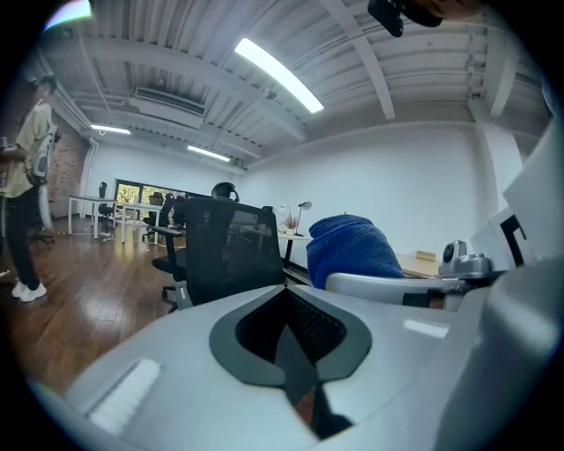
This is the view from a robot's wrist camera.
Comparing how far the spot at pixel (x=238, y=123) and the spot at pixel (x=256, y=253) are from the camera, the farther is the spot at pixel (x=238, y=123).
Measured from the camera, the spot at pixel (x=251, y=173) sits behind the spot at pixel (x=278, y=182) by 1.06 m.
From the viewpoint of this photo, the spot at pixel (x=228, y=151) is 4.13 m away.
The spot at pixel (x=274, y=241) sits 0.74 m from the camera.
